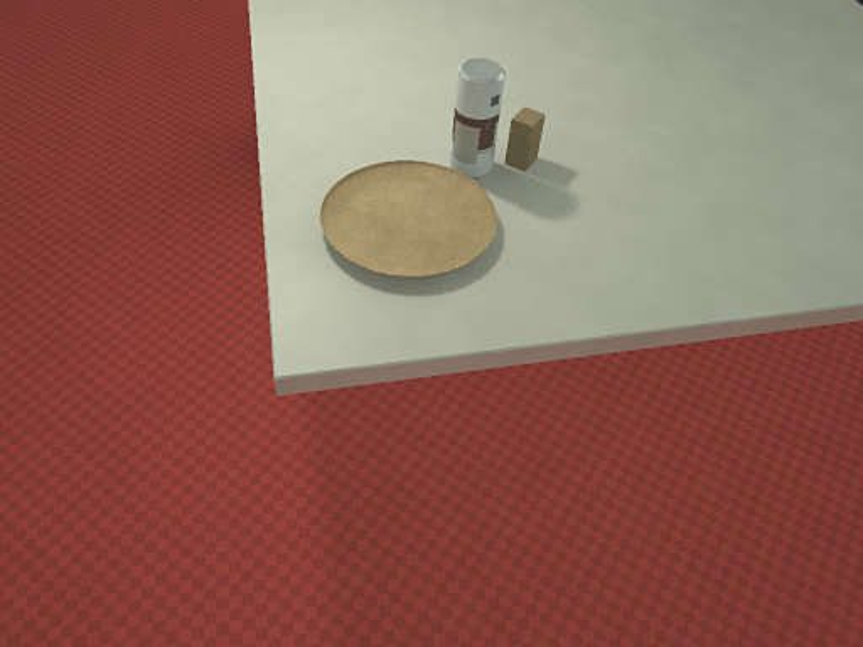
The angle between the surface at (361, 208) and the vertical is 90°.
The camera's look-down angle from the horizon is 49°.
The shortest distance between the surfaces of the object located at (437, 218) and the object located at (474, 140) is 1 cm.
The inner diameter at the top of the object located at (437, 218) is 20 cm.
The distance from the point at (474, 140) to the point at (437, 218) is 10 cm.
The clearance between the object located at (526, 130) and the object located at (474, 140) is 2 cm.
